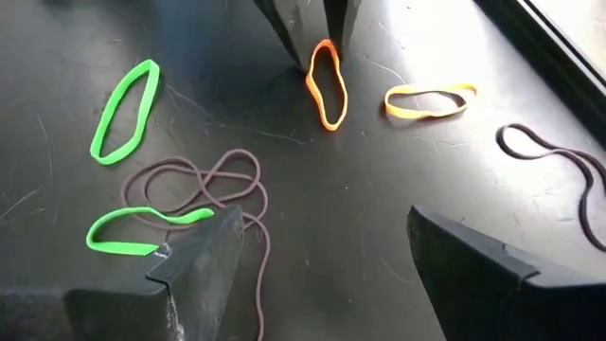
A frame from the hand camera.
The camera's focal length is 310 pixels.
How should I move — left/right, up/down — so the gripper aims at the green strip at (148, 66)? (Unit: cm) 12.2 cm left; 4.8 cm up
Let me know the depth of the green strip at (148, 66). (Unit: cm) About 22.1 cm
